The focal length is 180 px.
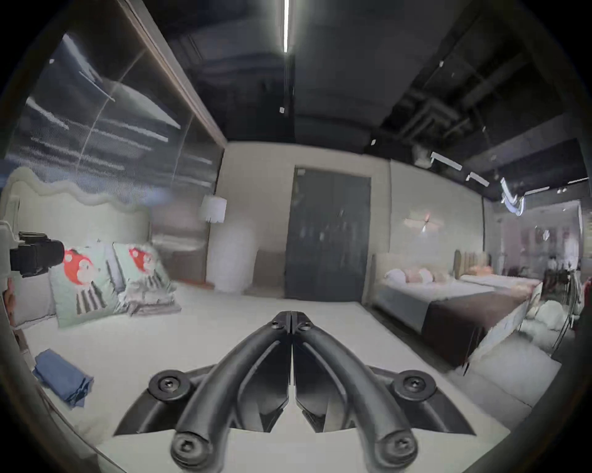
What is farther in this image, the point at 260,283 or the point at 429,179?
the point at 429,179

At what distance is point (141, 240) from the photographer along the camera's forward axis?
1.184 metres

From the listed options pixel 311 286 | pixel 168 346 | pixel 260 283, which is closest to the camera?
pixel 168 346

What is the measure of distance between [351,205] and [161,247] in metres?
2.921

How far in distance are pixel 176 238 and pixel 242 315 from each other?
160.3cm

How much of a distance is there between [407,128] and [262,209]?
326.0 centimetres

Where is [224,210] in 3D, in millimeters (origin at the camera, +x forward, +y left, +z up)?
(2235, 974, 371)

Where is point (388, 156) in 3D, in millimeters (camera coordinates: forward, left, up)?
(3033, -1901, 1670)

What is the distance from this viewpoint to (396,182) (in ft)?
9.833

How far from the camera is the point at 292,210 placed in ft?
9.624

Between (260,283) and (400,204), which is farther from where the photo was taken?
(400,204)

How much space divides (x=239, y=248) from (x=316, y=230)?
1325 mm

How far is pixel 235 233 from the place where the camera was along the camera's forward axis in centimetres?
284.6

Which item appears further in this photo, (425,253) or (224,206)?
(425,253)

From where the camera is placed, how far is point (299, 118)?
223.6 centimetres

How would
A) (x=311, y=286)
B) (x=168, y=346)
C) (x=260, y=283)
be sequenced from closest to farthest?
(x=168, y=346) < (x=260, y=283) < (x=311, y=286)

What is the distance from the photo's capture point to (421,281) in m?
2.306

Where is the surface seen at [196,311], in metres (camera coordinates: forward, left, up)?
(0.849, 0.574, -0.426)

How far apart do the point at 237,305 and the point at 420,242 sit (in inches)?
135.87

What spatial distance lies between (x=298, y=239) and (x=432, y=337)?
7.730ft

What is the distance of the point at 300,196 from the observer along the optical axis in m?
2.951

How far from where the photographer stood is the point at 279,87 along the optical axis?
244.9 centimetres

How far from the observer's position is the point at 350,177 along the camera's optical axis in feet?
9.821
